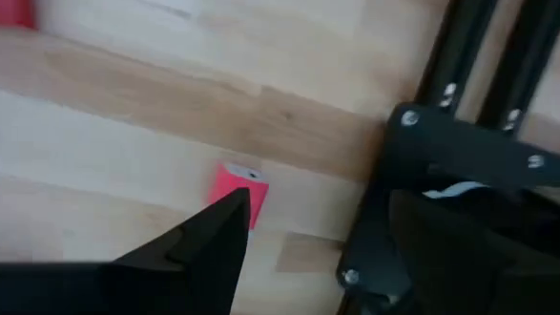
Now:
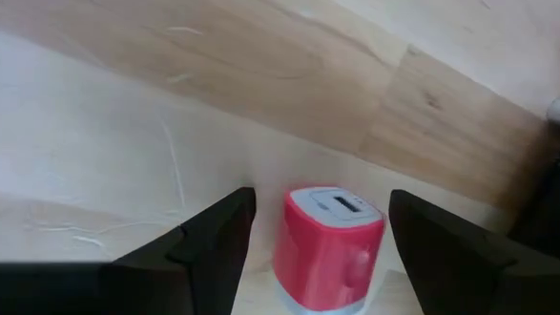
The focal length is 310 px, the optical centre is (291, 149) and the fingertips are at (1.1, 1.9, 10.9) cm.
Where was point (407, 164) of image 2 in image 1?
[284, 156]
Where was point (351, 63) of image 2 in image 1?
[229, 99]
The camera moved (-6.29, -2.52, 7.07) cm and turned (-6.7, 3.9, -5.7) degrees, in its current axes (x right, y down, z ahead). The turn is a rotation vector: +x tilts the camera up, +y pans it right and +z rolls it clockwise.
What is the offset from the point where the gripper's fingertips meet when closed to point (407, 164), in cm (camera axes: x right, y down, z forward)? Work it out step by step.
Match in image 1: (284, 156)
Lens distortion: small
With the camera's turn undone = (284, 156) rotated by (6.7, -3.9, 5.7) degrees = (264, 118)
Disparity in x = 264 - 407 = -143 px
Pixels from centre = 264 - 291 = -27 px
Depth = (focal length * move right - pixels from centre * move ahead) / disparity = (310 * (-6.29) - (-27) * 7.07) / (-143) = (-1949.9 - (-190.89)) / (-143) = -1759.01 / (-143) = 12.3 cm
Right of the camera = (x - centre x) * depth / focal length = (407 - 291) * 12.3 / 310 = 4.6 cm
Down from the camera = (y - centre y) * depth / focal length = (164 - 149) * 12.3 / 310 = 0.6 cm
From the fingertips = (right, down, depth) - fingertips = (4.6, 0.6, 12.3) - (1.1, 1.9, 10.9) = (3.5, -1.3, 1.4) cm
If I closed now, would that point be between the fingertips? no
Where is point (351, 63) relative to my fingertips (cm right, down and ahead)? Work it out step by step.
Match in image 1: (229, 99)
Lens distortion: small
With the camera's turn undone = (229, 99) rotated by (6.7, -3.9, 5.7) degrees = (212, 53)
Disparity in x = 212 - 351 = -139 px
Pixels from centre = 212 - 291 = -79 px
Depth = (focal length * move right - pixels from centre * move ahead) / disparity = (310 * (-6.29) - (-79) * 7.07) / (-139) = (-1949.9 - (-558.53)) / (-139) = -1391.37 / (-139) = 10.0 cm
Right of the camera = (x - centre x) * depth / focal length = (351 - 291) * 10.0 / 310 = 1.9 cm
Down from the camera = (y - centre y) * depth / focal length = (63 - 149) * 10.0 / 310 = -2.8 cm
From the fingertips = (right, down, depth) - fingertips = (1.9, -2.8, 10.0) - (1.1, 1.9, 10.9) = (0.8, -4.7, -0.9) cm
If I closed now, would that point be between the fingertips? no
